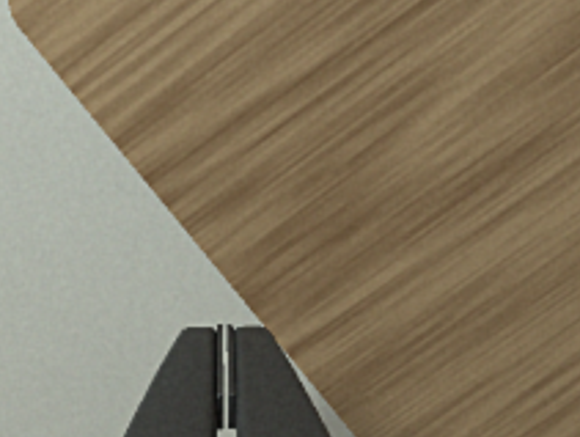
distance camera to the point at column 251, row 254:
190mm
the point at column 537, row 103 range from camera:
187mm
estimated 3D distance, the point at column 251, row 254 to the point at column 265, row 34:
47mm
